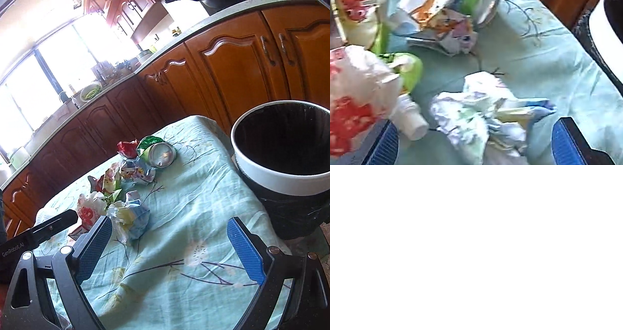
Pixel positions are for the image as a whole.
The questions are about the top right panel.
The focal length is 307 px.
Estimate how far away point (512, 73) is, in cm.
25.7
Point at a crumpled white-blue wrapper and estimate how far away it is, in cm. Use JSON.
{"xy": [487, 121], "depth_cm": 17.0}
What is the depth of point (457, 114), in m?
0.177
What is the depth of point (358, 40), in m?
0.208
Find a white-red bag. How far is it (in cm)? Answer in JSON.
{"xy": [338, 101], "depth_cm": 13.8}
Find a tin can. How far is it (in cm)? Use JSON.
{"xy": [487, 2], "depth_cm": 27.4}
